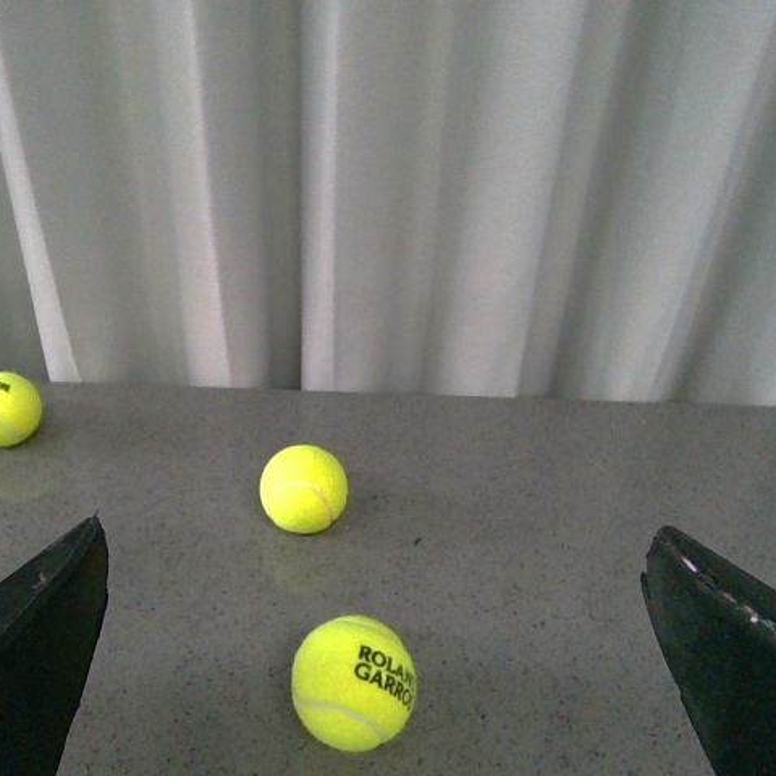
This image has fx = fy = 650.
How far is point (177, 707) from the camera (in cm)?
37.2
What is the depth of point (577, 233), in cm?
62.0
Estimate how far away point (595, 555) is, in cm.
48.2
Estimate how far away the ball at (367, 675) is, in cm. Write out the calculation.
True size: about 6.5 cm
Endpoints: (298, 711), (407, 656)
Apparent size = sqrt((407 - 298)^2 + (711 - 656)^2) = 122 px
Depth = focal length * true size / apparent size = 650 * 6.5 / 122 = 34.6 cm
